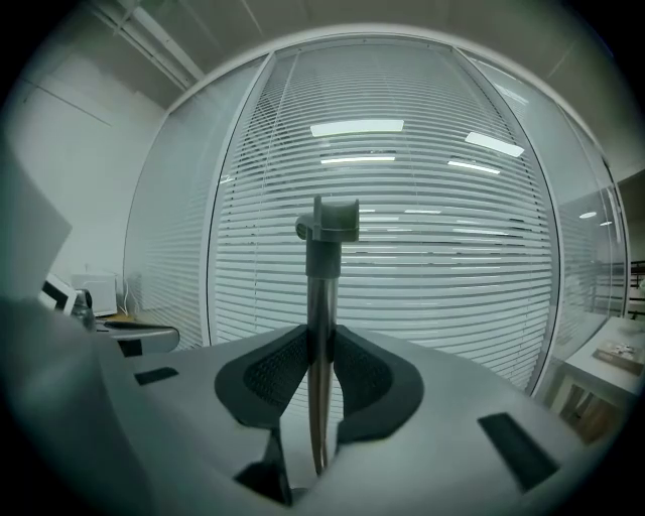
Of the two, the spot at (457, 290) and the pole seen at (321, 303), which one is farther back?
spot at (457, 290)

Distance of the spot at (432, 272) from the lens, in inches? Digits only.
10

How much larger is the depth of the spot at (361, 147) than that of the spot at (446, 230), in inches? Digits only.
2

Which would the camera see as farther away: the spot at (423, 179) or the spot at (202, 244)?
spot at (202, 244)

